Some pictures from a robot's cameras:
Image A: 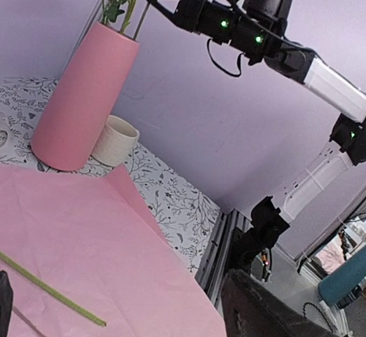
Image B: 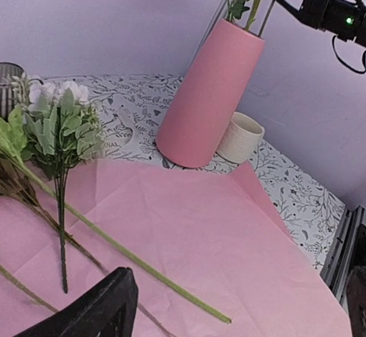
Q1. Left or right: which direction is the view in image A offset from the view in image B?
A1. right

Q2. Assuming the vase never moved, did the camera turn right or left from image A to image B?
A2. left

